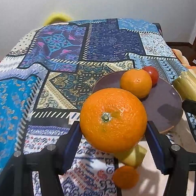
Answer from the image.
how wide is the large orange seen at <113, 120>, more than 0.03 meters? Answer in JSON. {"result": true}
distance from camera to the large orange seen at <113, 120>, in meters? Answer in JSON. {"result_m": 0.094}
